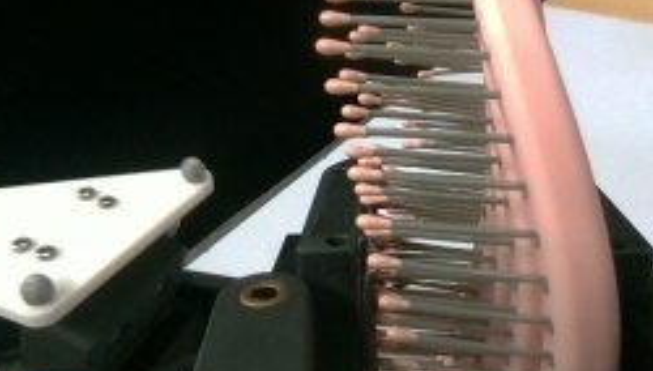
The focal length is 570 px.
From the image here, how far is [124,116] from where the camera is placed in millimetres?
1089

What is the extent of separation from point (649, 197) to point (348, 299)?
0.300 m

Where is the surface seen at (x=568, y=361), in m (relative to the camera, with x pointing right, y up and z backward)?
(0.028, -0.020, -0.062)

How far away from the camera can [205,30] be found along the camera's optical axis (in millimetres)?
1106

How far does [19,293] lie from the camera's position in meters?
0.150

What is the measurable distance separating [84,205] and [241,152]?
1.086 meters

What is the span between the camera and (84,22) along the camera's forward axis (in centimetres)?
99.7

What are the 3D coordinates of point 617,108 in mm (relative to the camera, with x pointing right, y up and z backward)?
(203, 54, -373)

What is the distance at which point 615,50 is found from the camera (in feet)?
1.369

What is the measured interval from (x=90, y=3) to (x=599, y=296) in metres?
1.070

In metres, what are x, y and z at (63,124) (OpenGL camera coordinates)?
(-0.450, 0.107, -1.041)

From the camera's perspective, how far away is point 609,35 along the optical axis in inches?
17.06

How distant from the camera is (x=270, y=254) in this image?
439 mm

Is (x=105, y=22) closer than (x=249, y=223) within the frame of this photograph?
No

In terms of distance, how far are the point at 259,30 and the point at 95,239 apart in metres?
1.048

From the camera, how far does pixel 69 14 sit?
982 millimetres

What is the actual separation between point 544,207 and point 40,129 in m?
1.093

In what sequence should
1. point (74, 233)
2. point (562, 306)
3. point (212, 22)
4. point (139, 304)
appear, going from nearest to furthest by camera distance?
point (562, 306) < point (74, 233) < point (139, 304) < point (212, 22)

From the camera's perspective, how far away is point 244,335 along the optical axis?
0.207ft

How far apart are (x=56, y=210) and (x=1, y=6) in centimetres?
91.6

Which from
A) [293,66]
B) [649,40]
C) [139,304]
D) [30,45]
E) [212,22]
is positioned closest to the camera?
[139,304]

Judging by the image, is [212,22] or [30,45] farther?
[212,22]

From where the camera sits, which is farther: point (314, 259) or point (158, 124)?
point (158, 124)
